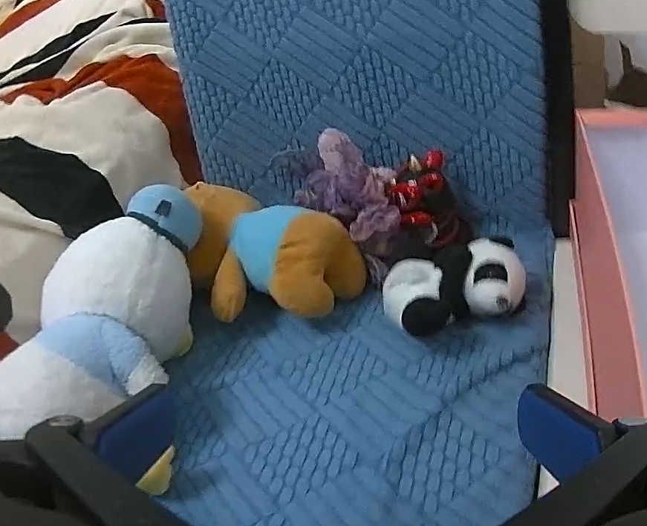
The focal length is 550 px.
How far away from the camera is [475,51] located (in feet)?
1.33

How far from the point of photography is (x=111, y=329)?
13.05 inches

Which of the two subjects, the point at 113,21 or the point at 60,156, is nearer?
the point at 60,156

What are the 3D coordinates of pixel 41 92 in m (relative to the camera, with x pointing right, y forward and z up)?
(-0.359, 0.610, 0.217)

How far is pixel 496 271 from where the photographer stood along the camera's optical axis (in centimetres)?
36.3

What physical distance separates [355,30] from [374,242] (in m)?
0.18

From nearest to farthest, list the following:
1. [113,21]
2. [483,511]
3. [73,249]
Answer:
[483,511]
[73,249]
[113,21]

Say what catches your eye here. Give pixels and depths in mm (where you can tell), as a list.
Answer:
- small red-and-black toy [425,200]: 434 mm
- purple yarn toy [347,192]: 430 mm
- small black-and-white panda plush [458,285]: 372 mm
- pink cardboard box [607,274]
- blue cushion [354,21]: 434 mm

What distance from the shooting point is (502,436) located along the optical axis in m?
0.33

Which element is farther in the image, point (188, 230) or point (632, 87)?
point (632, 87)

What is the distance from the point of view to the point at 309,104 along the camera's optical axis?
0.49 m

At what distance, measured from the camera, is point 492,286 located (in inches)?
14.27

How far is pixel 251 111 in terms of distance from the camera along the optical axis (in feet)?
1.71

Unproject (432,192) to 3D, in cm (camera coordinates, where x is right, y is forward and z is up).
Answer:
(8.7, 43.1, 5.7)

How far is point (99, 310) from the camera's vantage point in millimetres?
344

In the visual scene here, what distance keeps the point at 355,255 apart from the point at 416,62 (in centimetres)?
16.9

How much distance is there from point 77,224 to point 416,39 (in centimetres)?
32.5

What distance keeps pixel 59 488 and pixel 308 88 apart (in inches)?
17.96
